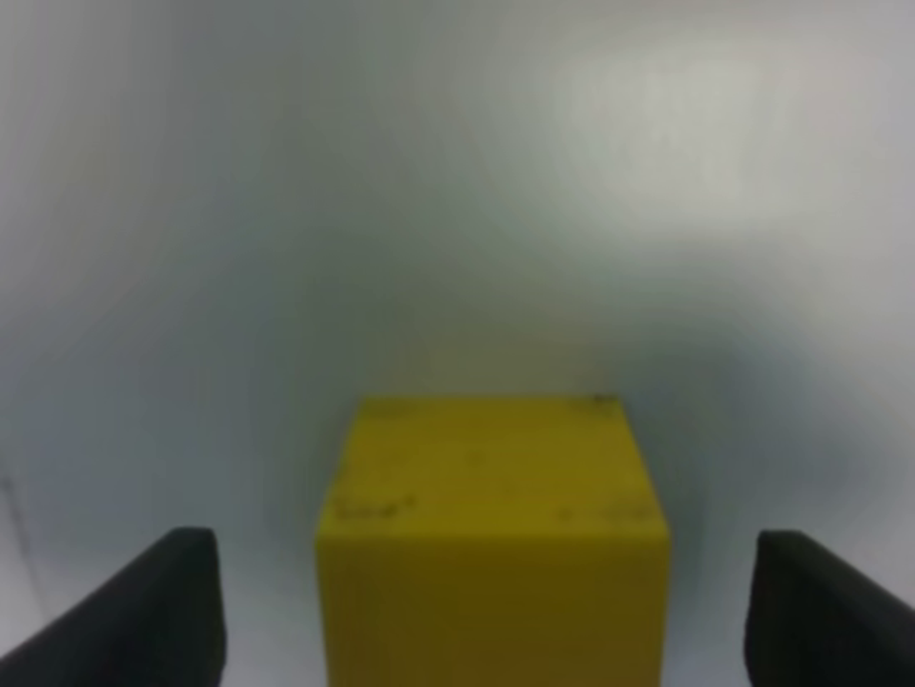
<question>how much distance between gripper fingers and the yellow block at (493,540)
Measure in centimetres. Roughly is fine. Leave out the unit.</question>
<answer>2</answer>
